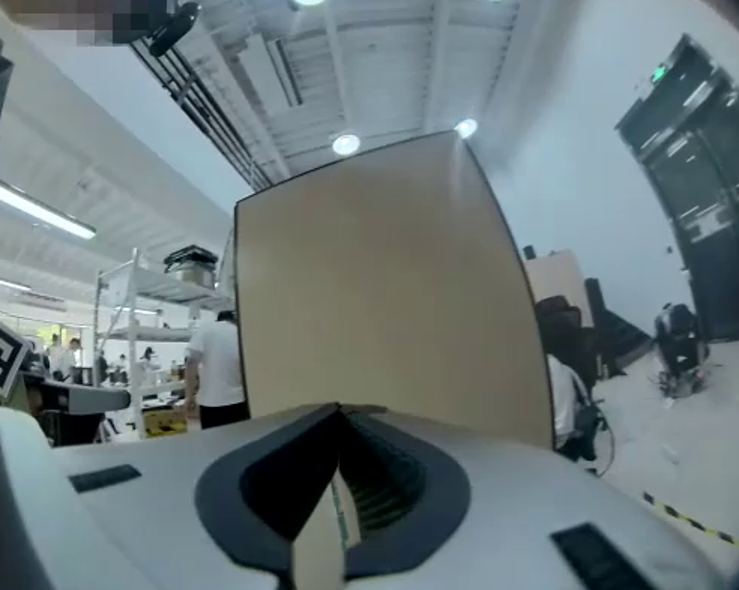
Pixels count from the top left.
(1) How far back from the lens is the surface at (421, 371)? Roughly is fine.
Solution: 56 centimetres.
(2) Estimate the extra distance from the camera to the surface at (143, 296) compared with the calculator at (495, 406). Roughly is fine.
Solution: Not in view.
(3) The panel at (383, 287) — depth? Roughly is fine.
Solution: 62 centimetres.
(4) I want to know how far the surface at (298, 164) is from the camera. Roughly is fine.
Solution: 496 centimetres.
